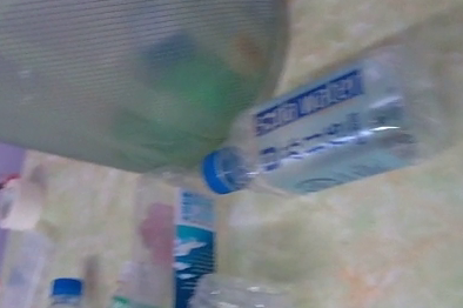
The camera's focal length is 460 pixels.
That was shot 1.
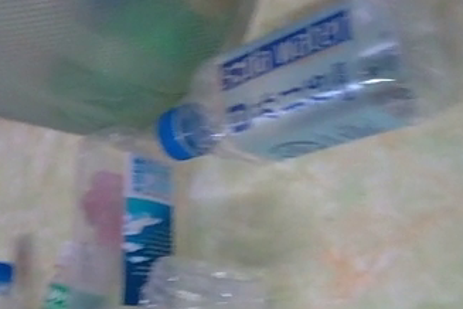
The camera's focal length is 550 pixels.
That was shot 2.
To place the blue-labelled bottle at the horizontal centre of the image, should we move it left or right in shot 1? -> left
